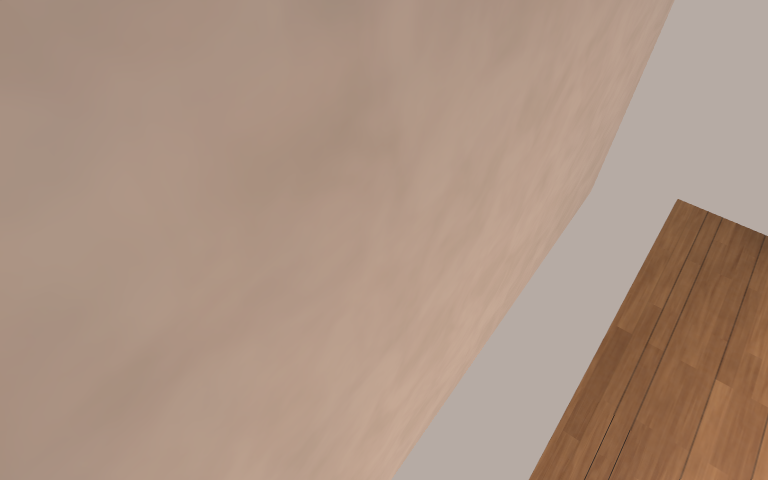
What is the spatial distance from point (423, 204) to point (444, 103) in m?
0.30

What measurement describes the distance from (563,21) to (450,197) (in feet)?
2.32

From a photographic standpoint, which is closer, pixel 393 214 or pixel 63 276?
pixel 63 276

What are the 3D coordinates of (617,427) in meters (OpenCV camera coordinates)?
(1.582, 1.270, 3.354)

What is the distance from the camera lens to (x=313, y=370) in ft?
4.24

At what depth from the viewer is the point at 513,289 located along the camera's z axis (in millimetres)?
3616

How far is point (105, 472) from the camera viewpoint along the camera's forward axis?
0.80 metres

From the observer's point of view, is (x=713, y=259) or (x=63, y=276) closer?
(x=63, y=276)

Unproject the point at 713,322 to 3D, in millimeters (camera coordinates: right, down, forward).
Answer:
(2572, 644, 3865)

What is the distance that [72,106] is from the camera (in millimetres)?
488

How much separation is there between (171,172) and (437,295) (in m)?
1.45

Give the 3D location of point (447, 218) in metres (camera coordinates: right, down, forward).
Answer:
(0.206, -0.070, 1.605)

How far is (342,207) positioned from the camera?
1016mm

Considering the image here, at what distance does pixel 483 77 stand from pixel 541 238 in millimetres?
2456

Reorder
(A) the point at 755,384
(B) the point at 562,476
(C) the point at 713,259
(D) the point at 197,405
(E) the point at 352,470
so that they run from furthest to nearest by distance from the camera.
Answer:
(C) the point at 713,259 → (A) the point at 755,384 → (B) the point at 562,476 → (E) the point at 352,470 → (D) the point at 197,405

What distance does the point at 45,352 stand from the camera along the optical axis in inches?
23.49

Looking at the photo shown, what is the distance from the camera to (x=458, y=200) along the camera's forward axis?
63.38 inches

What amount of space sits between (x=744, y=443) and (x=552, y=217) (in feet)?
6.35

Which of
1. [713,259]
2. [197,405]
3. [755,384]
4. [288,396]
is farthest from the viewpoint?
[713,259]

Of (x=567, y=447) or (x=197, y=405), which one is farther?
(x=567, y=447)

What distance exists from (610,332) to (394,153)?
334.9cm

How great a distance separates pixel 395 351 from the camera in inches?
72.47

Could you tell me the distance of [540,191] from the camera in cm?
268.7
